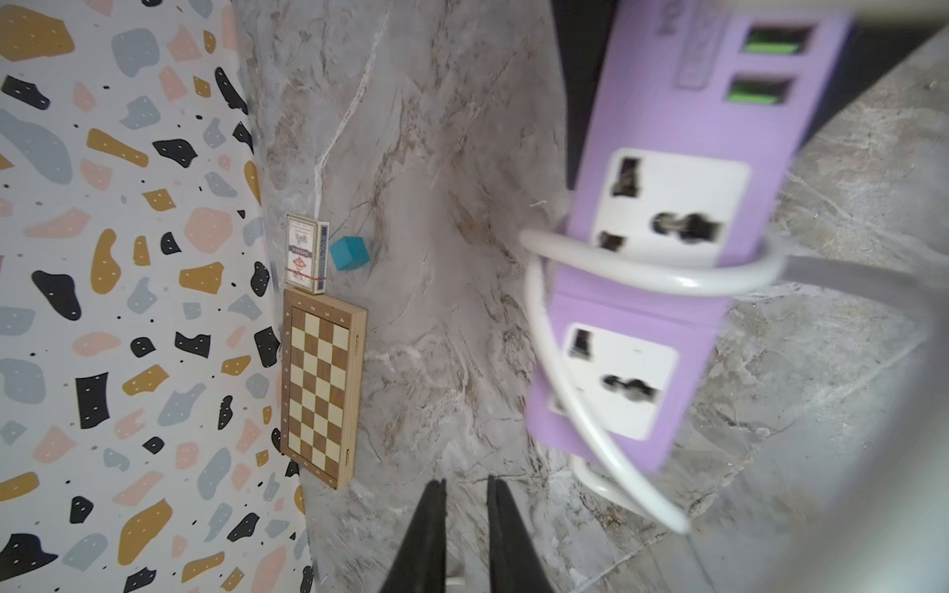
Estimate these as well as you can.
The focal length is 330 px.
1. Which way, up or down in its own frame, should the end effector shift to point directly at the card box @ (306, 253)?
down
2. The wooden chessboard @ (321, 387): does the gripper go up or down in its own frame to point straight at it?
down
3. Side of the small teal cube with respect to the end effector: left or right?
left
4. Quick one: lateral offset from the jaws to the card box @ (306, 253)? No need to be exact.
left 0.21 meters
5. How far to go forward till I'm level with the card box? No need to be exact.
0.35 meters
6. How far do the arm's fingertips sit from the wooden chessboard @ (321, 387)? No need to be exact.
0.39 meters
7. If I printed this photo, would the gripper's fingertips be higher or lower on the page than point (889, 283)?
lower
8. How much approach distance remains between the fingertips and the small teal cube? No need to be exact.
0.31 meters
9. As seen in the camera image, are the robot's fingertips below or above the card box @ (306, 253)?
below
